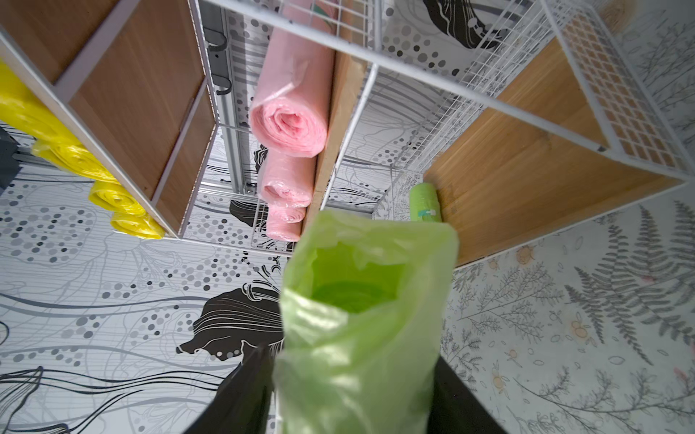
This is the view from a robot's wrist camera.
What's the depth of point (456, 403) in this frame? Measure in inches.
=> About 2.6 inches from the camera.
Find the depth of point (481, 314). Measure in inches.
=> Close to 12.9 inches.
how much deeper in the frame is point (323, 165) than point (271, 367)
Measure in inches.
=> Depth difference is 3.3 inches.
